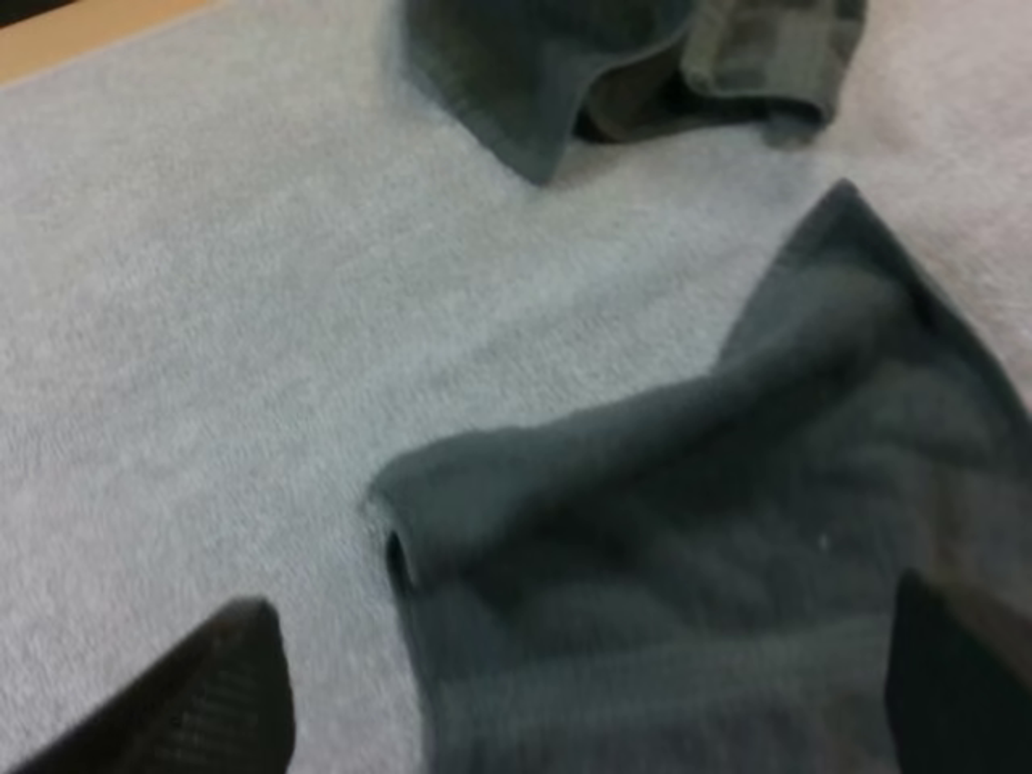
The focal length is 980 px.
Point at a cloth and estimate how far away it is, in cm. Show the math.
Position in the image: (650, 68)
Edge pixels: (434, 91), (837, 91)
Apparent span = 837 - 434 = 403 px
Actual span ≈ 20.7 cm
Distance from the camera = focal length * actual span / apparent span = 980 * 20.7 / 403 = 50.3 cm
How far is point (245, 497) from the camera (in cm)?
38.2
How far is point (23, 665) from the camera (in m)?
0.341
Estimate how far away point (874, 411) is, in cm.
40.9
